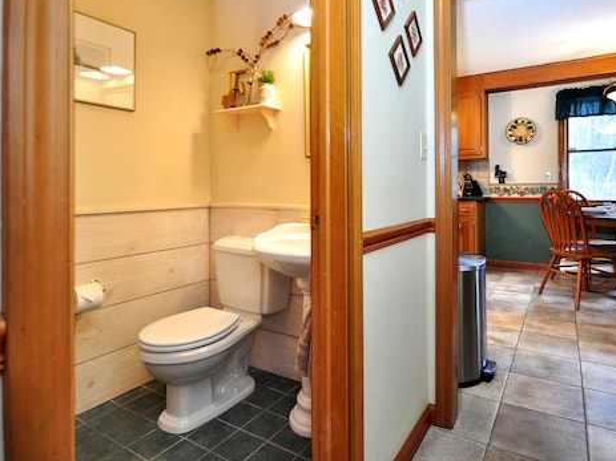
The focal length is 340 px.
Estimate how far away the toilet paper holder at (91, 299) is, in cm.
161.7
